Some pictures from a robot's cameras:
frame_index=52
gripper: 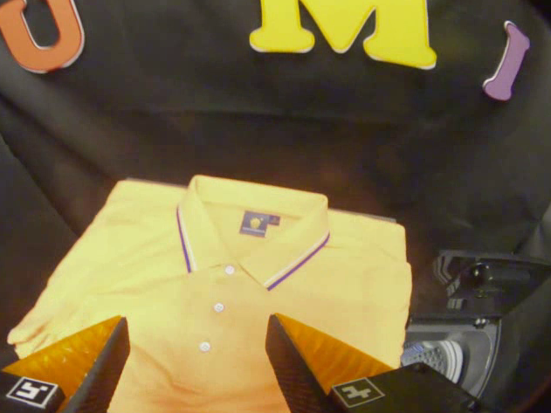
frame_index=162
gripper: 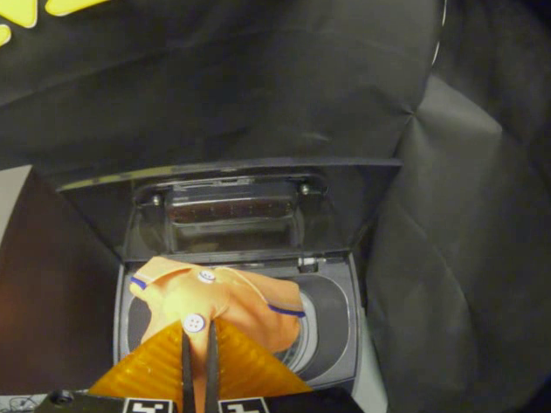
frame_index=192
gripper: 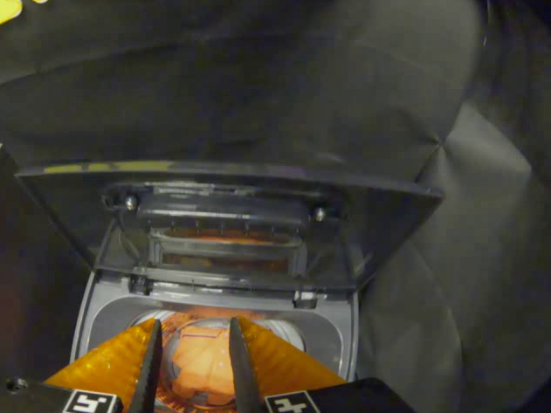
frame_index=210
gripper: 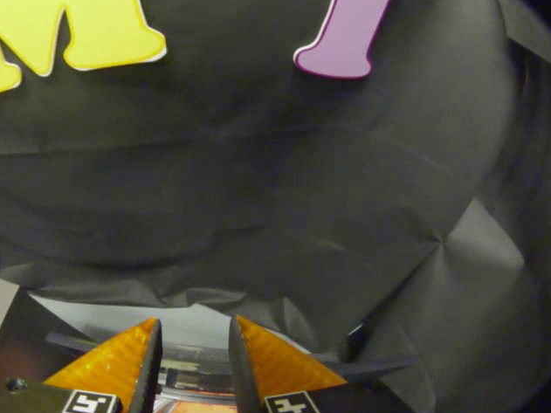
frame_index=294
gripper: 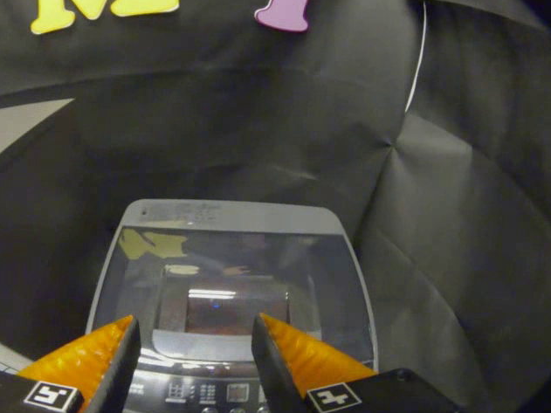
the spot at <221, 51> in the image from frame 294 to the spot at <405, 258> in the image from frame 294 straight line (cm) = 73.2
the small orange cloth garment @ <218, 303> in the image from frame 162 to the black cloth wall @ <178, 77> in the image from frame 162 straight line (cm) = 54.4
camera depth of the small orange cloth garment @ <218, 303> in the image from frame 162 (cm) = 14.6
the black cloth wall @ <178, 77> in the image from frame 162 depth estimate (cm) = 50.7
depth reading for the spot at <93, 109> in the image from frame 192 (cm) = 47.7
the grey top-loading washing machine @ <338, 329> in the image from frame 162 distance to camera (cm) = 38.8
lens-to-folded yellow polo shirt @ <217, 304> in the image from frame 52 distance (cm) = 21.7
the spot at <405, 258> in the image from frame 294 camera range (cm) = 67.3
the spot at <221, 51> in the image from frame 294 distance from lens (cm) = 55.7
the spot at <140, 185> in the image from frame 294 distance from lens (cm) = 76.4
